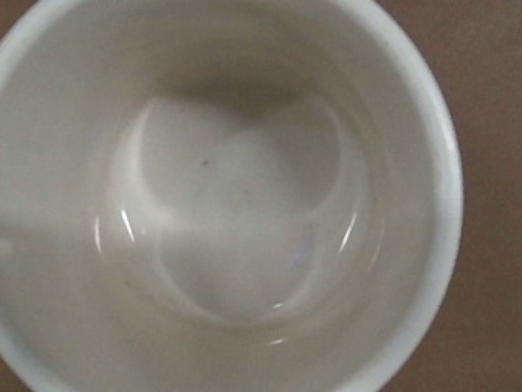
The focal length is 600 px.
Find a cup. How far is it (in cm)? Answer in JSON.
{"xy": [205, 185], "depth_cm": 18.8}
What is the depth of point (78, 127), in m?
0.16
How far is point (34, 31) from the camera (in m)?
0.12
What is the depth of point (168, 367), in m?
0.15
